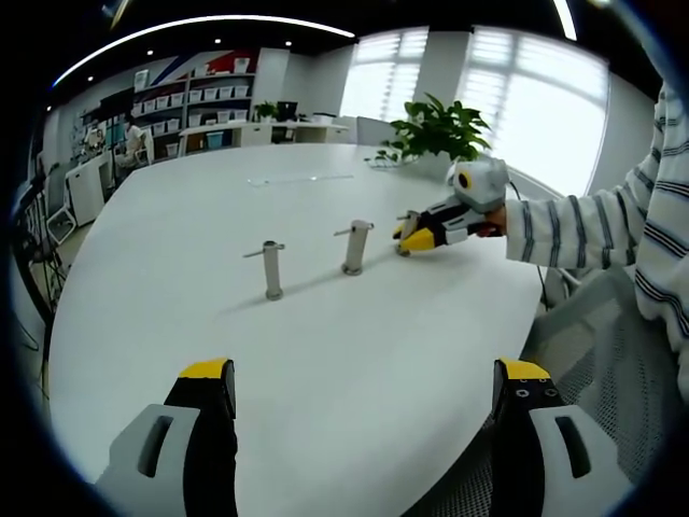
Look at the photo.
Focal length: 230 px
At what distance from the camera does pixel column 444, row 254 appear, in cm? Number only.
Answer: 36.2
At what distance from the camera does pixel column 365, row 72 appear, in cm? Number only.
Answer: 292.4
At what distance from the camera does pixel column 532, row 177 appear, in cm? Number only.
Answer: 167.2
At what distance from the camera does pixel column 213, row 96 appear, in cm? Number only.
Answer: 290.8
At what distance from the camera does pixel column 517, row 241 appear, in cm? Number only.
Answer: 27.1
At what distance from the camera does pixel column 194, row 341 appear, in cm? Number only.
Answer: 15.8
